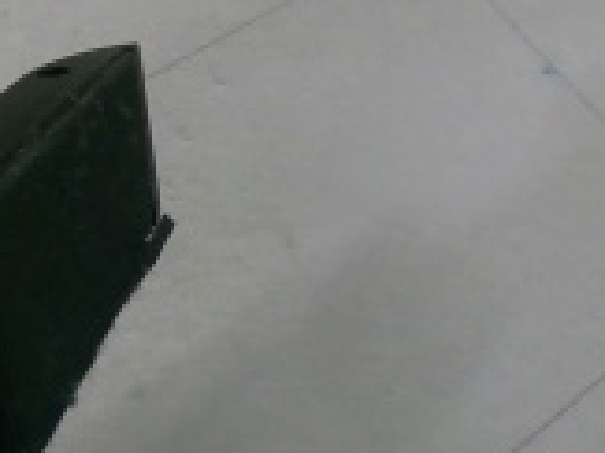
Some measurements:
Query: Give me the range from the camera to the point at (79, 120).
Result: Approx. 0.086 m
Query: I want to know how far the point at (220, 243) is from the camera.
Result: Approx. 0.141 m
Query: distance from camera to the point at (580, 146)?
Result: Approx. 0.143 m
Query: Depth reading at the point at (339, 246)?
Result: Approx. 0.139 m
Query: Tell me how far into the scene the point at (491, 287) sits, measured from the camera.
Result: Approx. 0.134 m
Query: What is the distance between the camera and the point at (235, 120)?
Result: Approx. 0.150 m
